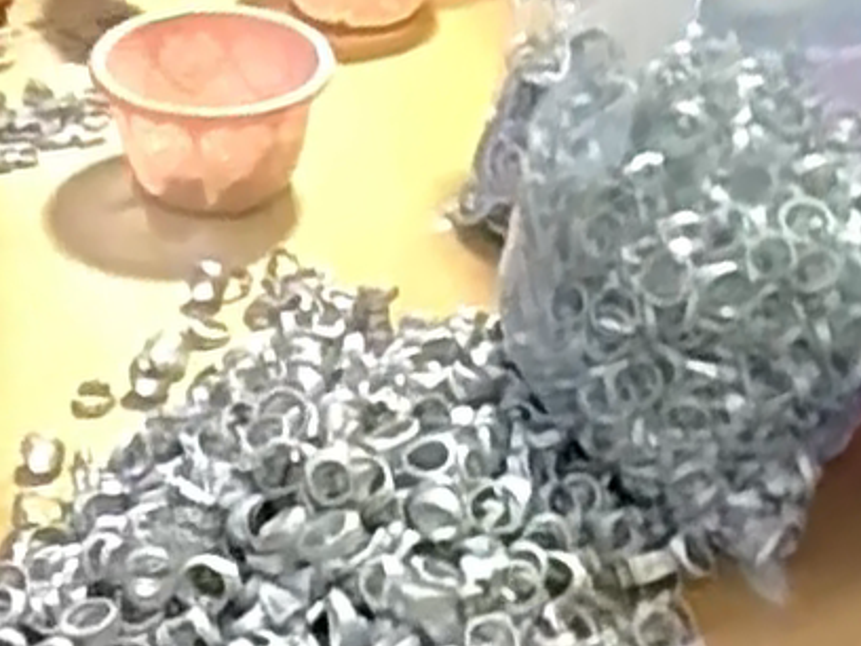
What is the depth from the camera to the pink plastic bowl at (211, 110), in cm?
96.9
